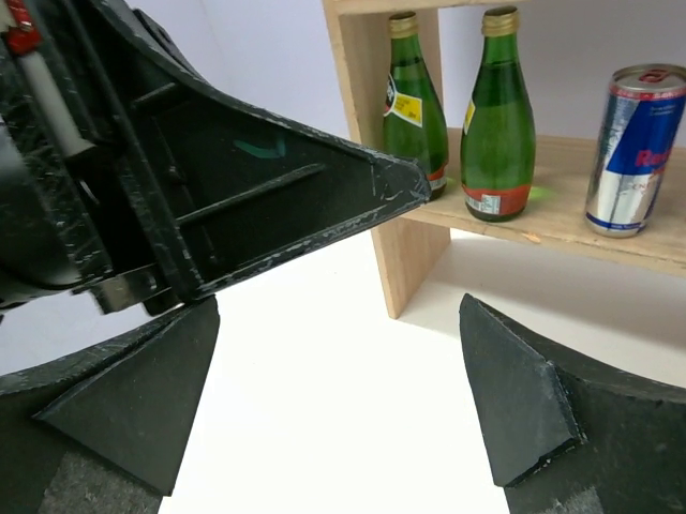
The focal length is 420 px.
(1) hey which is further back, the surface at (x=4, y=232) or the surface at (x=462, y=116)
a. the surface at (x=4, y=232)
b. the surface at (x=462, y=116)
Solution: b. the surface at (x=462, y=116)
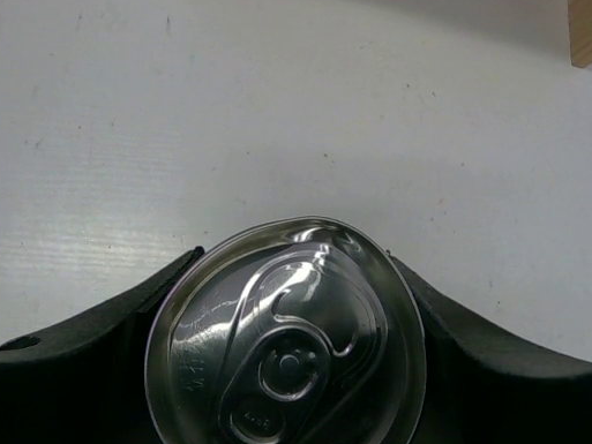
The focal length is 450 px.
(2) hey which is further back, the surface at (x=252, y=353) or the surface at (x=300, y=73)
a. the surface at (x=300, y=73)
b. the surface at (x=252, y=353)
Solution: a. the surface at (x=300, y=73)
